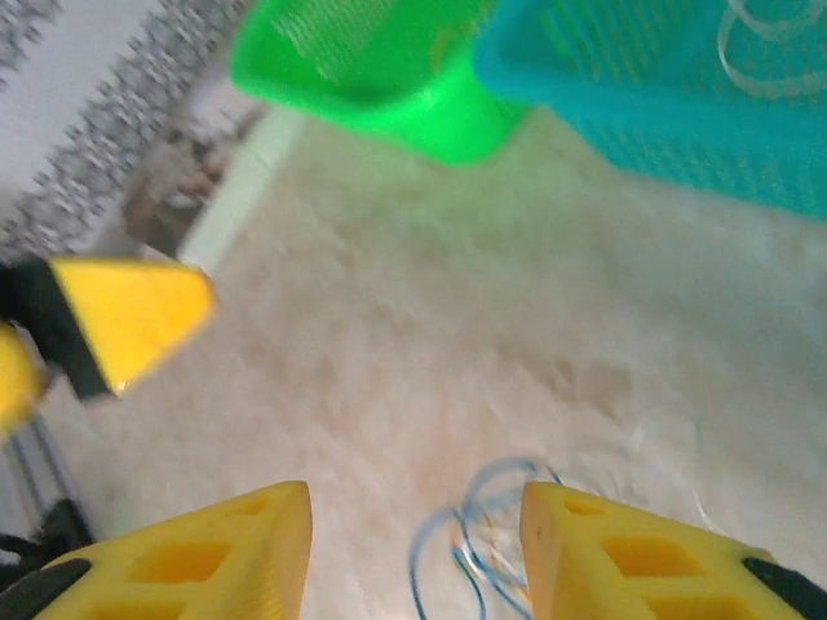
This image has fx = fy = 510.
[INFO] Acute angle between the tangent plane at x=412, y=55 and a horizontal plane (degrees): 1
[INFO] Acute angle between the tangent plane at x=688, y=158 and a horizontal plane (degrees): 73
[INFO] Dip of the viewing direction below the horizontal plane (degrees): 50
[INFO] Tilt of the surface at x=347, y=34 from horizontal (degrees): 79
